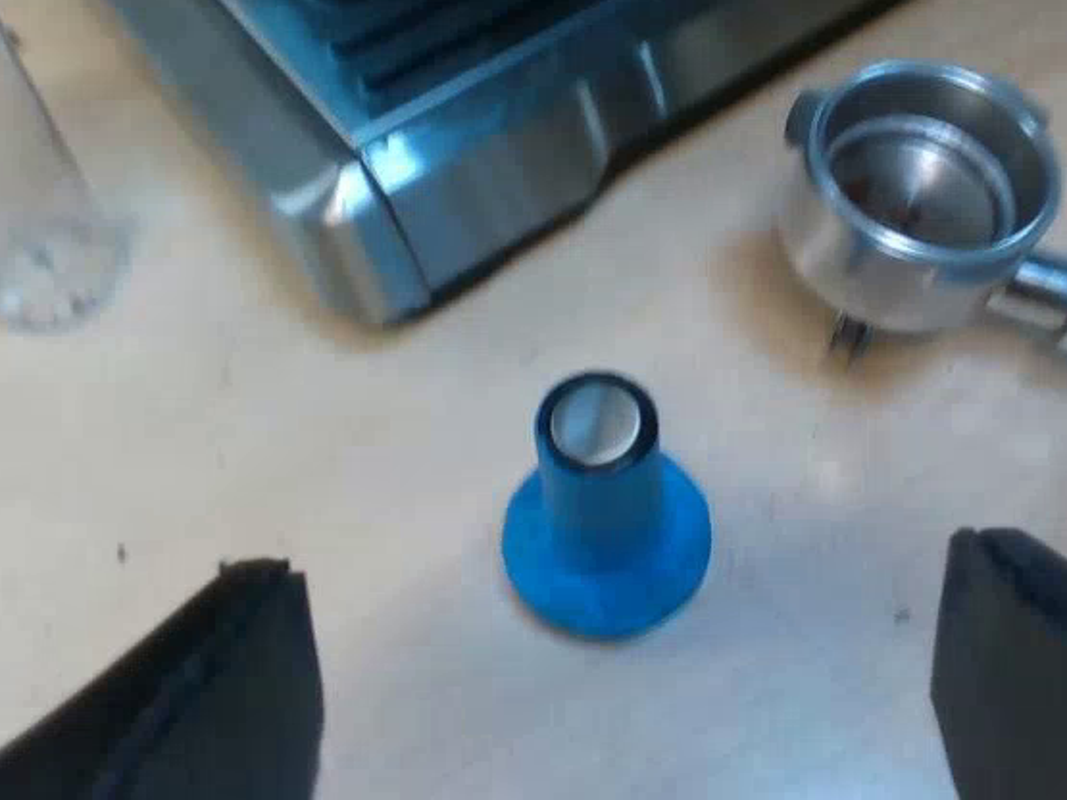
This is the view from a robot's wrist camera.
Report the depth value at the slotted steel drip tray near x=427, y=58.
303 millimeters

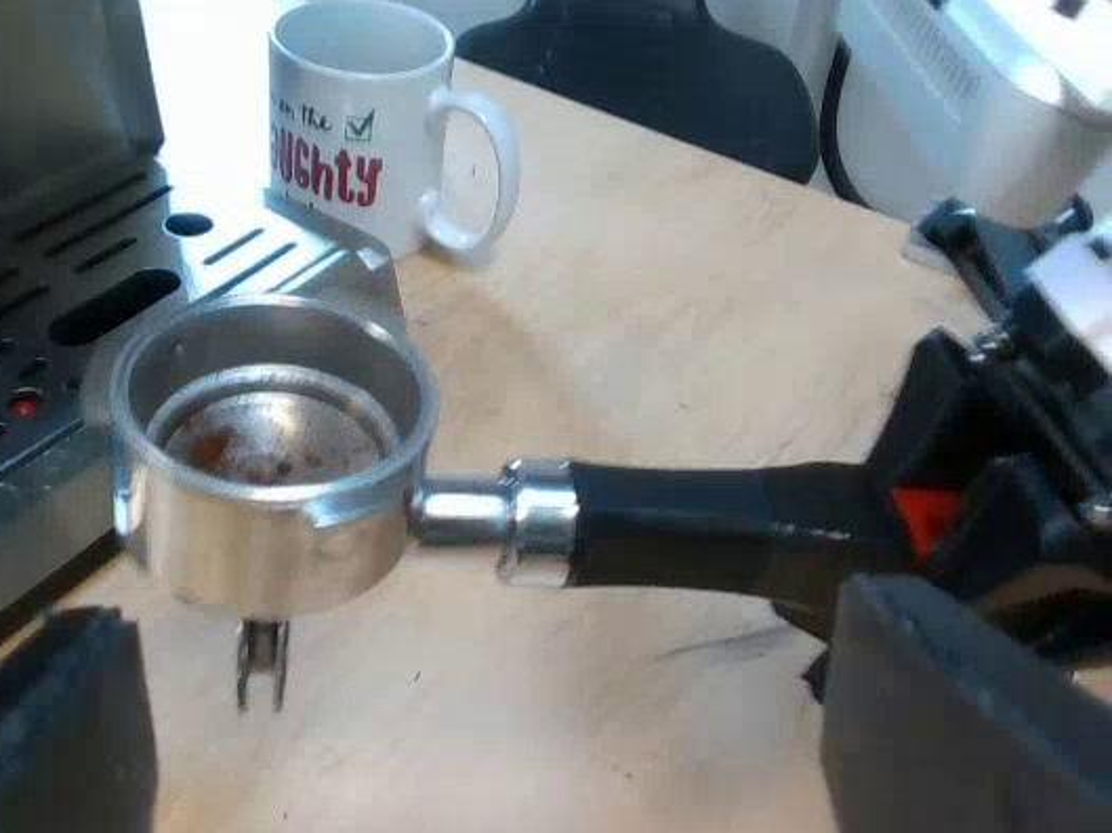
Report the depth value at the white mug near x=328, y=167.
553 millimeters

